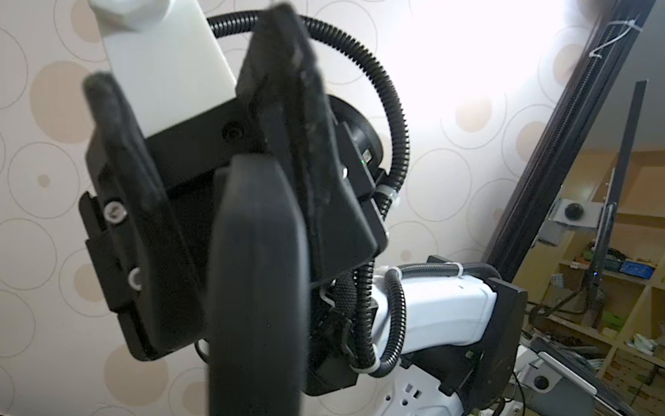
What distance separates the point at x=454, y=233 from the camera?

30.5 in

Check the photo: how much farther is the point at x=15, y=312 than the point at x=331, y=241?

18.3 in

Would you say the point at x=528, y=248 is behind the point at x=6, y=173, depth-wise, from the camera's view? Reply YES or NO.

YES

